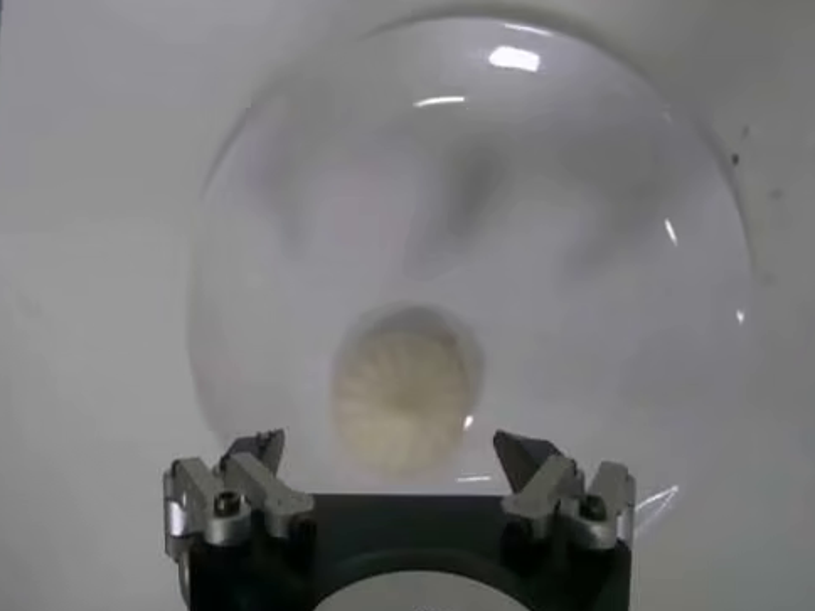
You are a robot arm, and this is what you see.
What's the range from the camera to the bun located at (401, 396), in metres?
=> 0.322
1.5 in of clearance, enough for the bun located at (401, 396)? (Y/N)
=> N.
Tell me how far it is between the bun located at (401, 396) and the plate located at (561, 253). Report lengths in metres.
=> 0.125
